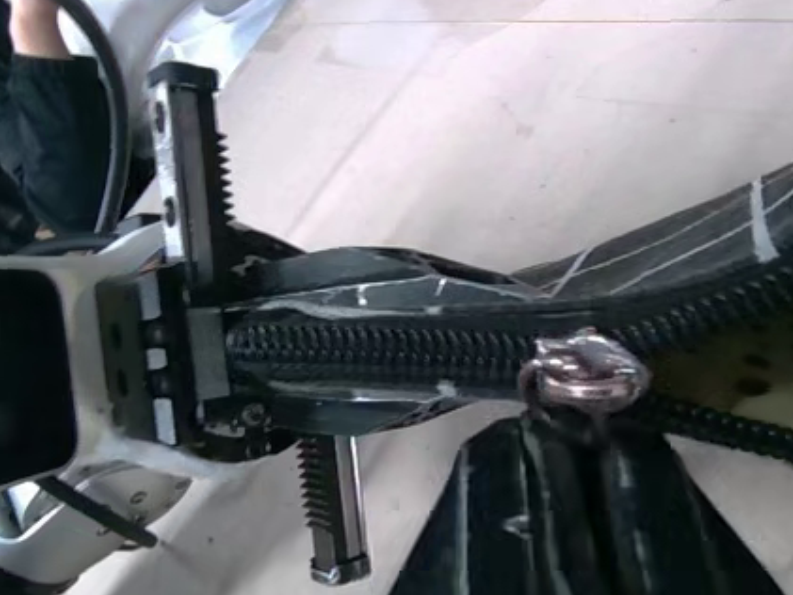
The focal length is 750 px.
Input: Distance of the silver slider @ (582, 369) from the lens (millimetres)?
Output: 77 mm
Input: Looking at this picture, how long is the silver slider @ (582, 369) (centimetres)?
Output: 1.3 cm
